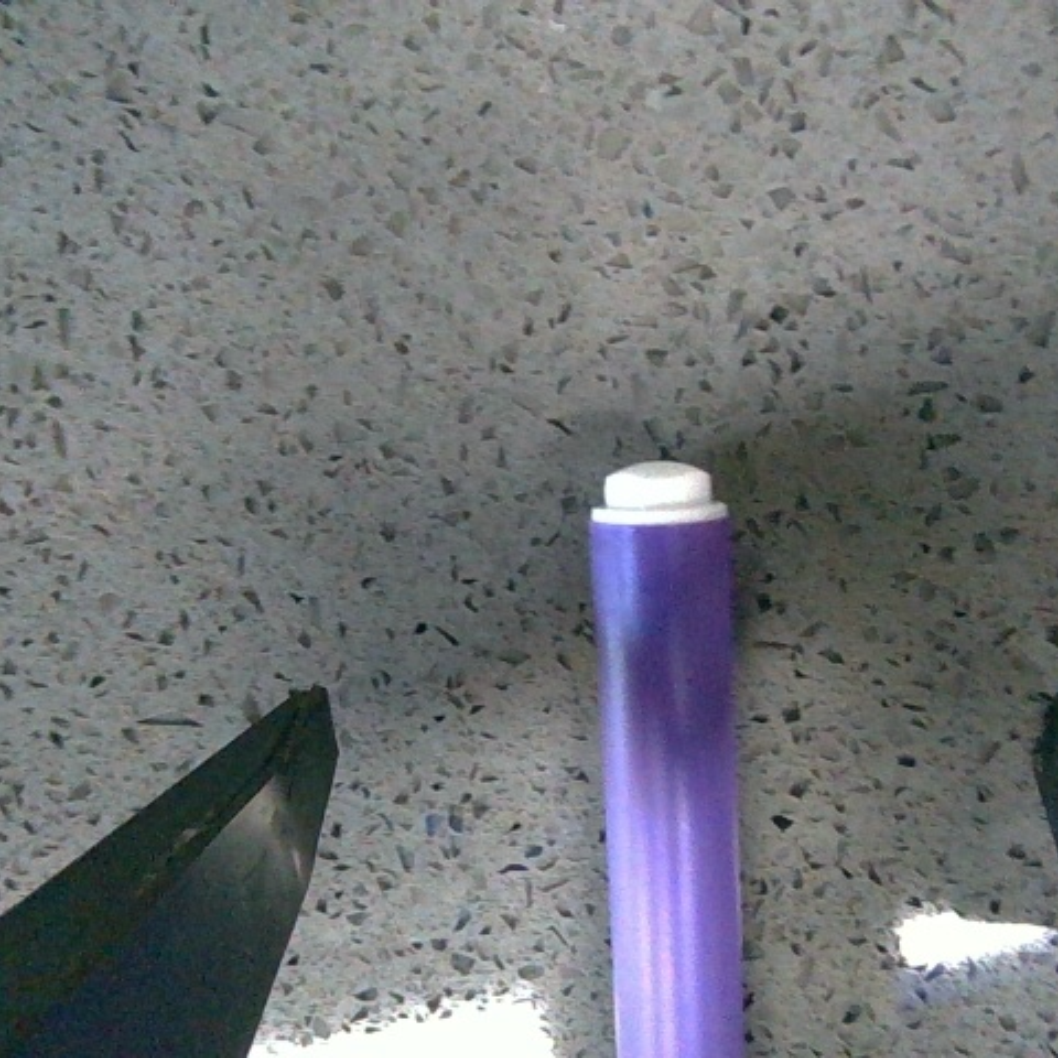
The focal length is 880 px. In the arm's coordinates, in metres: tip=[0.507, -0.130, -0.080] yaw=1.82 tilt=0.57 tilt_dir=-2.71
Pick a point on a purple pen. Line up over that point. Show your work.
Purple pen: pixel (664, 567)
Going straight down, the gripper lands at: (674, 727)
Offset right in the picture ≈ -0.002 m
Offset up in the picture ≈ 0.018 m
Picture right, in the arm's axes = (cos(yaw), sin(yaw)) = (cos(1.82), sin(1.82)) = (-0.247, 0.969)
Picture up, in the arm's axes = (-sin(yaw), cos(yaw)) = (-0.969, -0.247)
Move = offset right × picture right + offset up × picture up = -0.002 × (-0.247, 0.969) + 0.018 × (-0.969, -0.247) = (-0.017, -0.006) m
Goal = tip + move = (0.507, -0.130) + (-0.017, -0.006) = (0.490, -0.136) m
Distance to move = √((-0.017)² + (-0.006)²) = 0.018 m
Lined up before the move (within 0.02 m)? 0.018 < 0.02, so yes
